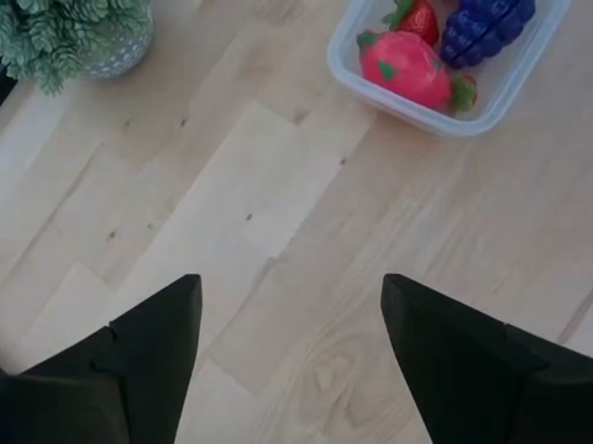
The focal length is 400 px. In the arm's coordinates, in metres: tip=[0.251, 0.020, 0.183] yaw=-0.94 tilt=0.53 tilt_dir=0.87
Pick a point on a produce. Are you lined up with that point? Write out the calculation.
Produce: at (484, 25)
Going straight down, the gripper lands at: (310, 292)
Error right in the image ≈ 0.122 m
Error up in the image ≈ 0.177 m
Image right, in the arm's axes = (cos(yaw), sin(yaw)) = (cos(-0.94), sin(-0.94)) = (0.590, -0.808)
Image up, in the arm's axes = (-sin(yaw), cos(yaw)) = (0.808, 0.590)
Move = error right * image right + error up * image up = 0.122 * (0.590, -0.808) + 0.177 * (0.808, 0.590) = (0.215, 0.006) m
Target = tip + move = (0.251, 0.020) + (0.215, 0.006) = (0.466, 0.026) m
Distance to move = sqrt(0.215^2 + 0.006^2) = 0.215 m
Lined up (within 0.02 m)? 0.215 >= 0.02, so no
